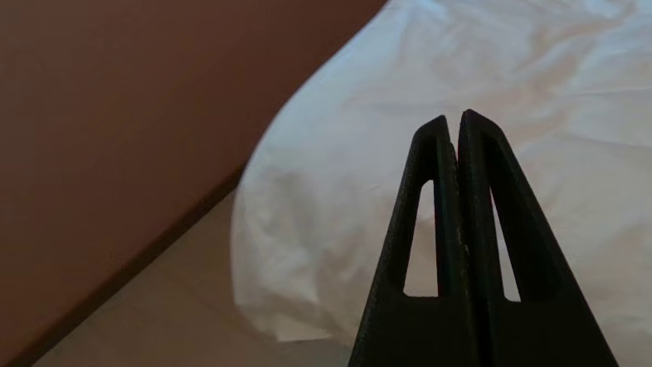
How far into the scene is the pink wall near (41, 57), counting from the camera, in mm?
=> 1240
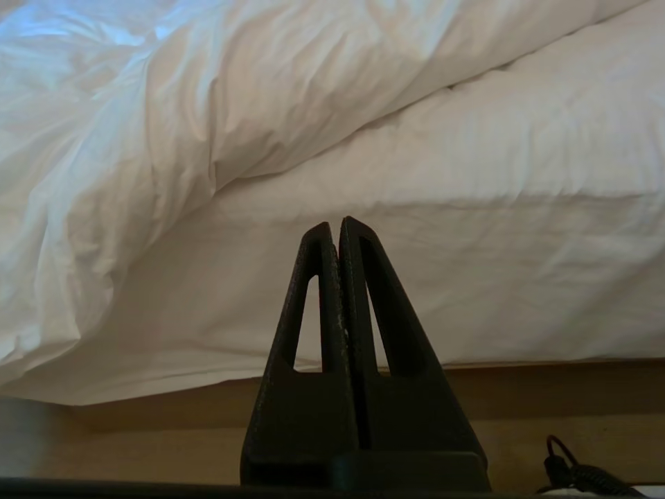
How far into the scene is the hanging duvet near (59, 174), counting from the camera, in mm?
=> 322
